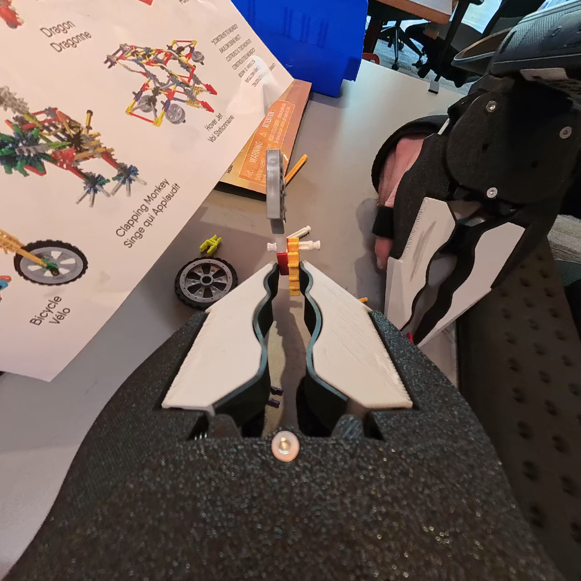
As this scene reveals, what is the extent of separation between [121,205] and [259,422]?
136 millimetres

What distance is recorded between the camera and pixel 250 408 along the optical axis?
0.235 ft

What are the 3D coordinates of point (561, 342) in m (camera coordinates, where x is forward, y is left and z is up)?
(0.193, -0.214, -0.041)

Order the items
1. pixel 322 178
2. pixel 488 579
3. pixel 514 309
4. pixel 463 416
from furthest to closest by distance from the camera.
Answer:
pixel 322 178, pixel 514 309, pixel 463 416, pixel 488 579

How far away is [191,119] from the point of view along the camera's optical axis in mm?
94

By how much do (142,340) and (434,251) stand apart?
20.2 centimetres

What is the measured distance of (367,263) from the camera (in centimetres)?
22.6

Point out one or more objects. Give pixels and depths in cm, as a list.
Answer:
- grey wheel hub (275, 185): 10.8 cm
- instruction sheet (110, 157): 7.5 cm
- tyred wheel (206, 280): 18.9 cm
- blue bin (308, 37): 31.2 cm

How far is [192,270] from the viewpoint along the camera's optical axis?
18.8 cm

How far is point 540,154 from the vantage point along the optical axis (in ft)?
0.447

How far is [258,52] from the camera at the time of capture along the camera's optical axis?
0.129m

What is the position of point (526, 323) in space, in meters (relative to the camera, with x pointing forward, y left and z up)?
(0.196, -0.190, -0.027)

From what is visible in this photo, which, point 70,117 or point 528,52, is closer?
point 70,117

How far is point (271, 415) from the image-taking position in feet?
0.508

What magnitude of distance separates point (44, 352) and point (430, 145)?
0.199 meters

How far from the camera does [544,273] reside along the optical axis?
0.750 feet

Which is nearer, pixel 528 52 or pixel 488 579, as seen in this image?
pixel 488 579

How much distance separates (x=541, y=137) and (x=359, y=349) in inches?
6.48
